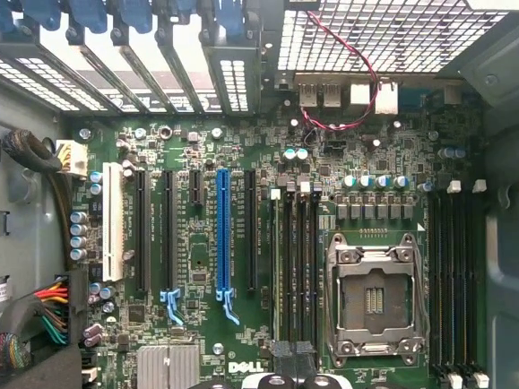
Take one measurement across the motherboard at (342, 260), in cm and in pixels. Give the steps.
True size: about 31.0 cm
Opposite edges: (85, 265), (482, 258)
Size in pixels = sqrt((482 - 85)^2 + (265 - 258)^2) = 397 px
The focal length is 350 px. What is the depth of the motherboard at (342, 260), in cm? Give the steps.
Depth = focal length * true size / size in pixels = 350 * 31.0 / 397 = 27.3 cm
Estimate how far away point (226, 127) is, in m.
0.27
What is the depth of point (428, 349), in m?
0.28
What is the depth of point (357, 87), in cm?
25.0
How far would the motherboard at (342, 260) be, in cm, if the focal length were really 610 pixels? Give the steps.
Depth = focal length * true size / size in pixels = 610 * 31.0 / 397 = 47.6 cm
